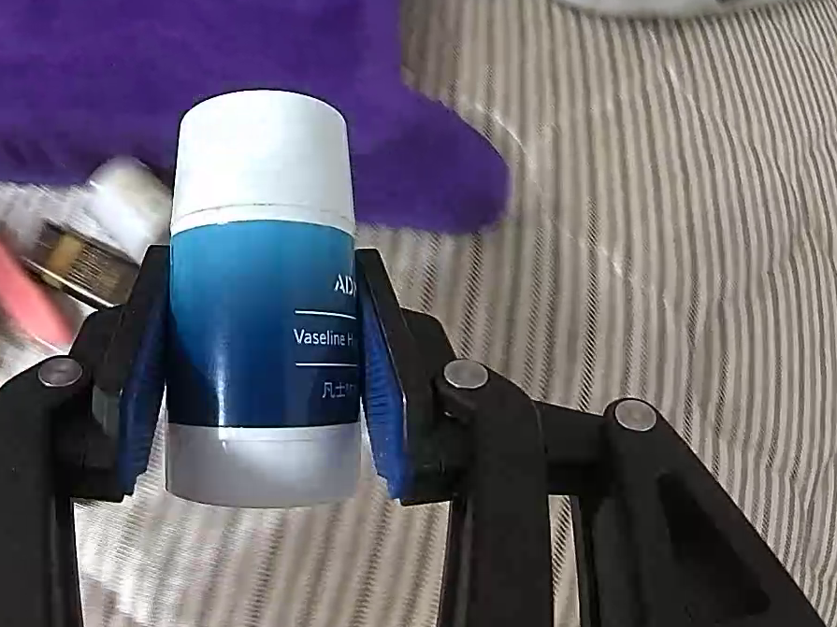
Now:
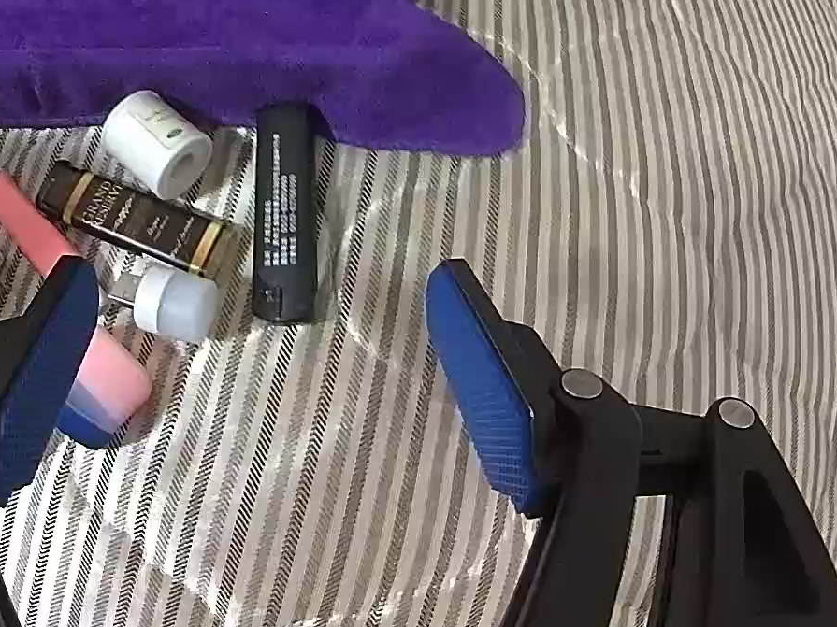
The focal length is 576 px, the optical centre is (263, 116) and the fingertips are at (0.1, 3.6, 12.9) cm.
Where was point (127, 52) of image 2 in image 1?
[115, 111]
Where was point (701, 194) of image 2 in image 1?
[686, 267]
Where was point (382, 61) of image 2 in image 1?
[365, 136]
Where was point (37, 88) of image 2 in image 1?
[26, 144]
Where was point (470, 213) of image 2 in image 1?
[449, 289]
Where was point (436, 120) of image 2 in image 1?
[417, 196]
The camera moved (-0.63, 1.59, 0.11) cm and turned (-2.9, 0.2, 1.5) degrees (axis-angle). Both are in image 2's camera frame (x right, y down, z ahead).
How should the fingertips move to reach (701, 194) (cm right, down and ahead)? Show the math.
Match in image 1: (686, 267)
Lens distortion: too large to triangulate
Depth ≈ 18.1 cm
Right of the camera ≈ 17.6 cm
Down from the camera ≈ 3.1 cm
Offset = (right, down, depth) − fingertips = (17.6, 3.1, 18.1) − (0.1, 3.6, 12.9) = (17.5, -0.5, 5.2) cm
Between the fingers? no
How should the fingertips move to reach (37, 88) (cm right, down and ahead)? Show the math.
Match in image 1: (26, 144)
Lens distortion: too large to triangulate
Depth ≈ 21.9 cm
Right of the camera ≈ -9.1 cm
Down from the camera ≈ -1.1 cm
Offset = (right, down, depth) − fingertips = (-9.1, -1.1, 21.9) − (0.1, 3.6, 12.9) = (-9.2, -4.7, 9.0) cm
Between the fingers? no
